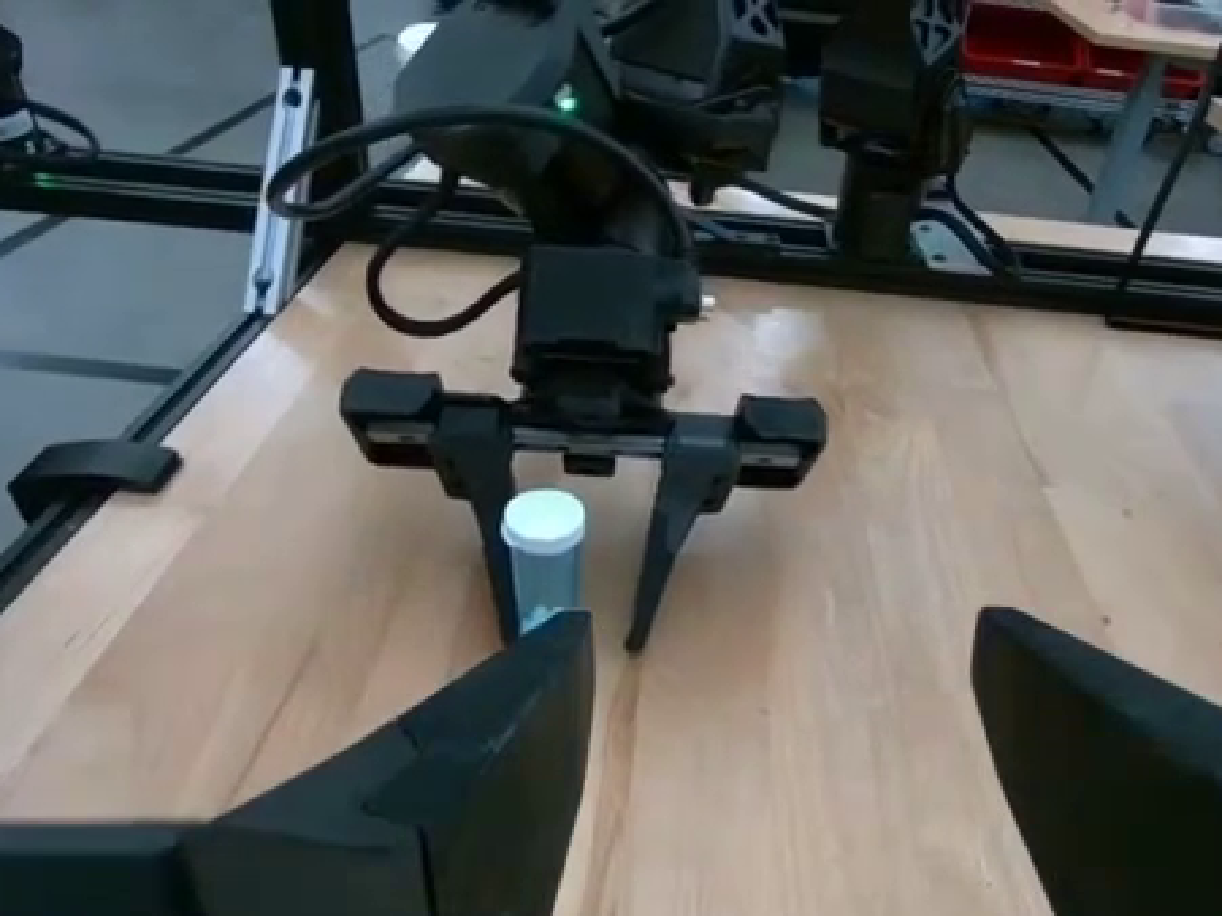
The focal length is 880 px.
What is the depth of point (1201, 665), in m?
0.346
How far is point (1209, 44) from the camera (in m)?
2.152
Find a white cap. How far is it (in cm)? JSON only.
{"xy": [545, 513], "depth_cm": 28.9}
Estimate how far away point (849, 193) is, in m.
0.583
